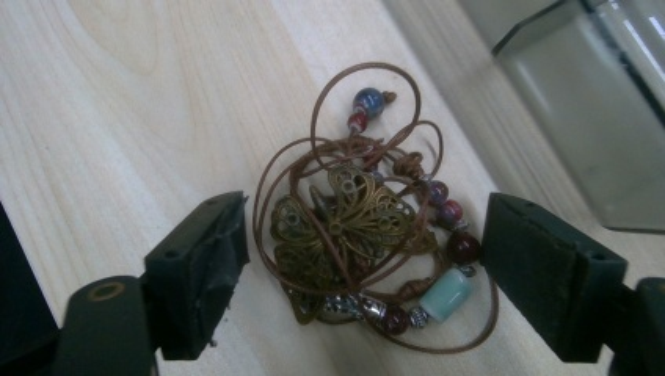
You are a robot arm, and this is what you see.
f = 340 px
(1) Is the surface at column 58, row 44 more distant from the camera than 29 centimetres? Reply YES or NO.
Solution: NO
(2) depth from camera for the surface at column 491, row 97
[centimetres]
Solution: 11.2
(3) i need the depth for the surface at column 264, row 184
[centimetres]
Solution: 11.1
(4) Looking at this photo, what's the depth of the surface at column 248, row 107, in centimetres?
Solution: 11.4
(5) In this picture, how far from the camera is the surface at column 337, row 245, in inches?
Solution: 3.8
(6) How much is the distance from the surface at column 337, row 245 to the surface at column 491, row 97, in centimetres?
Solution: 7.1
